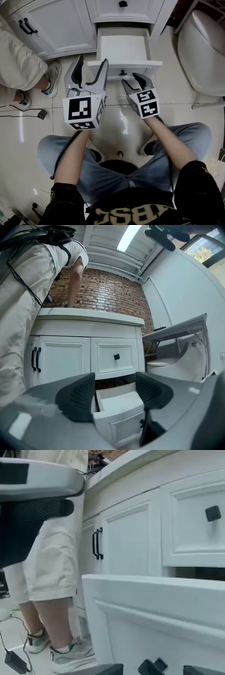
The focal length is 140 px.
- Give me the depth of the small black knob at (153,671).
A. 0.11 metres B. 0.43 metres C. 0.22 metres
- A
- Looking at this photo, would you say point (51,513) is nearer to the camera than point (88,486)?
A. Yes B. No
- A
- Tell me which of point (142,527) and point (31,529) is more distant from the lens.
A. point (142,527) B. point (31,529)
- A
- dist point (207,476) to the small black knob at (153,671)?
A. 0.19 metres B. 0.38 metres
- B
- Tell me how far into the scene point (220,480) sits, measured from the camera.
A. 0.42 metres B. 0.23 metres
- B
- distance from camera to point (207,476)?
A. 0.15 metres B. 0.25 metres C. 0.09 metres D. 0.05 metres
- B
